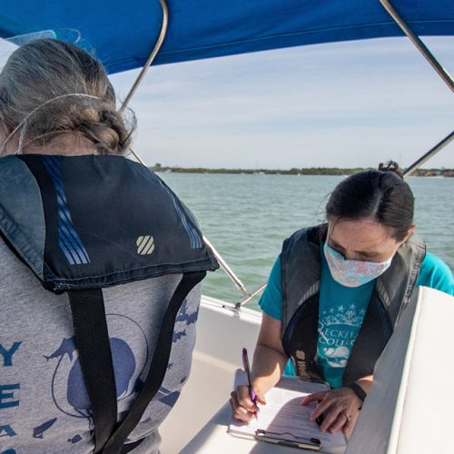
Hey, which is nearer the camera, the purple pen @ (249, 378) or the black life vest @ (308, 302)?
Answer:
the purple pen
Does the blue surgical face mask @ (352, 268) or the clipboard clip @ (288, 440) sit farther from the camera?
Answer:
the blue surgical face mask
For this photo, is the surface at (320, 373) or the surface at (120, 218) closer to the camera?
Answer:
the surface at (120, 218)
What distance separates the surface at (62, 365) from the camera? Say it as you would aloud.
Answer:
three feet
